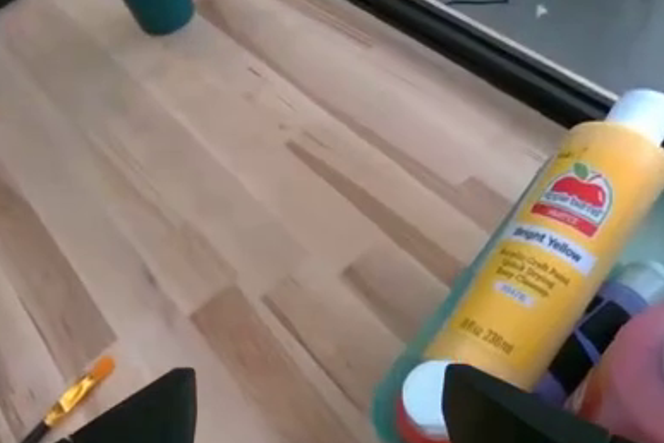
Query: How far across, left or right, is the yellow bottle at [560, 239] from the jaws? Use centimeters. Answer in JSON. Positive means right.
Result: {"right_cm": 11.1}
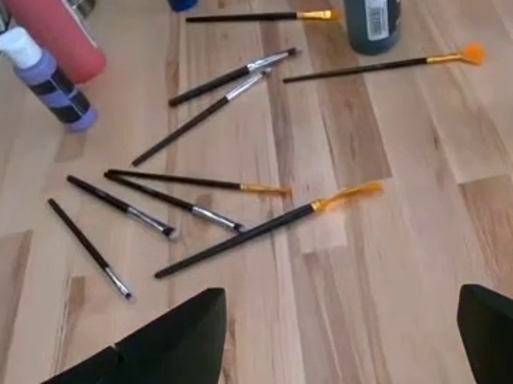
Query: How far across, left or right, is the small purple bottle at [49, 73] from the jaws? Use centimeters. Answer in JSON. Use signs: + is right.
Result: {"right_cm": -23.5}
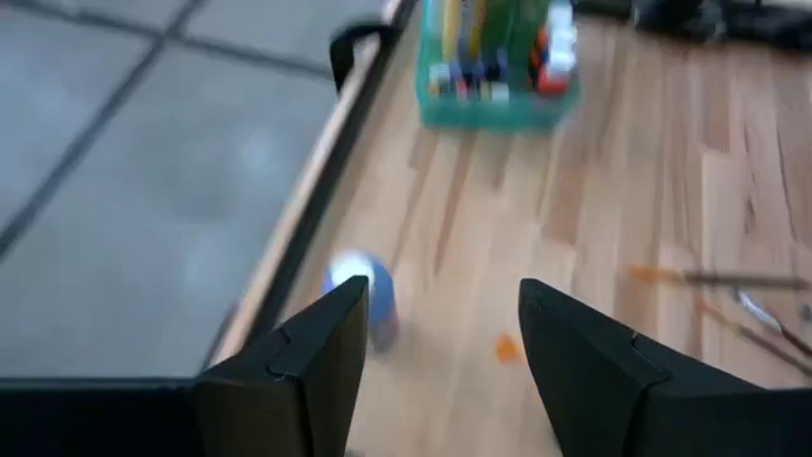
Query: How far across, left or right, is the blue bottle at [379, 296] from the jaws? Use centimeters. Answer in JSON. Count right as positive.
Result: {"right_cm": -3.0}
